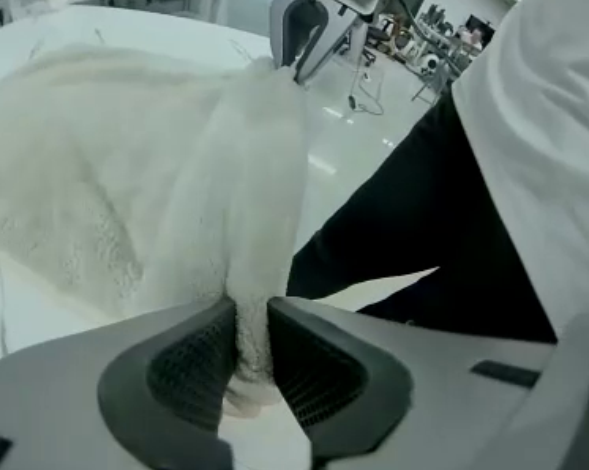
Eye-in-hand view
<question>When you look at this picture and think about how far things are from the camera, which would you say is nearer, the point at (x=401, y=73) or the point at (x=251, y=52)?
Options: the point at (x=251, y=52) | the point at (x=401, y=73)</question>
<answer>the point at (x=251, y=52)</answer>
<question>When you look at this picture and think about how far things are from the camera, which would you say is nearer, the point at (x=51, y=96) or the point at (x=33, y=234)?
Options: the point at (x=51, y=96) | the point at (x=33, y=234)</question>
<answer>the point at (x=33, y=234)</answer>
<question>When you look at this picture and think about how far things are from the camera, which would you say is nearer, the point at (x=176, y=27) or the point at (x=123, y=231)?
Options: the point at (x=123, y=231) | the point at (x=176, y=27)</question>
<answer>the point at (x=123, y=231)</answer>
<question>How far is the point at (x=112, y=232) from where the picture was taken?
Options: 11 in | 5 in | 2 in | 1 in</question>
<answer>5 in</answer>
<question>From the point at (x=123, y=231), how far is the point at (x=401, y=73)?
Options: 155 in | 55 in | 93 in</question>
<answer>155 in</answer>
